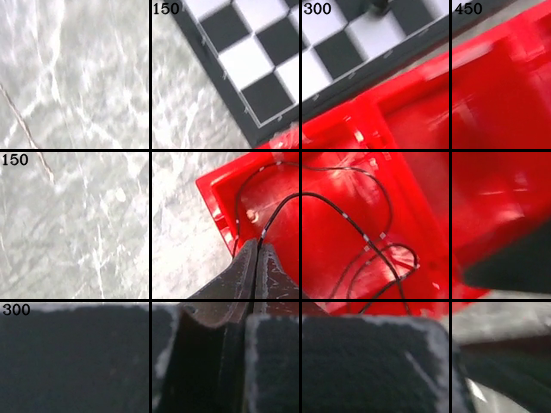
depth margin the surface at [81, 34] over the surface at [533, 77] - 9 centimeters
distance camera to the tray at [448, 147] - 30 centimeters
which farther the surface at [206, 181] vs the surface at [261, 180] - the surface at [261, 180]
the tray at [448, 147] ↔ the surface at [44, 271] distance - 38 centimeters
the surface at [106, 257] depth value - 31 centimeters
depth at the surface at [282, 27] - 28 centimeters
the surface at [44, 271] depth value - 31 centimeters
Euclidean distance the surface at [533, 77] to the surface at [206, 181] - 23 centimeters
